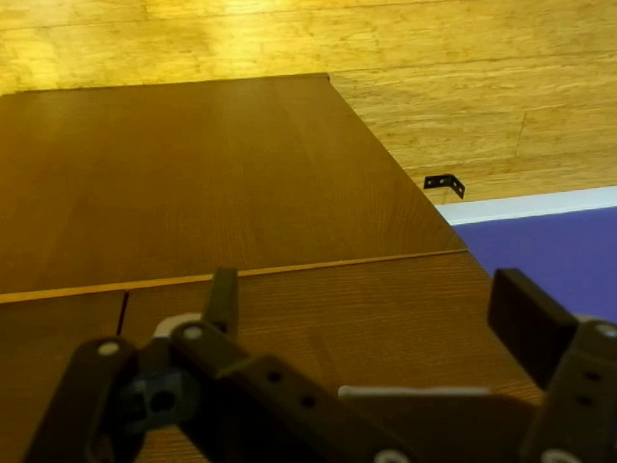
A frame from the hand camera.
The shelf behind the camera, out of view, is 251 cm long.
Operator: Depth of the black bracket @ 444,182 from the viewer? A rough figure will do.
Robot: 142 centimeters.
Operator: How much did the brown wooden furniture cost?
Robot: I can't tell its price from the photo.
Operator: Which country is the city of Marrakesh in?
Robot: Morocco
Operator: Find the real distance, not the image one, between the black bracket @ 444,182 and the spot at 62,194. A rough figure will do.
Robot: 110 centimeters.
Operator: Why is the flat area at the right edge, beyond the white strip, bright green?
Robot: It's purple, not green.
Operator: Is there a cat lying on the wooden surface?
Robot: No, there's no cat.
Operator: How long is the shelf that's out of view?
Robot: 251 cm
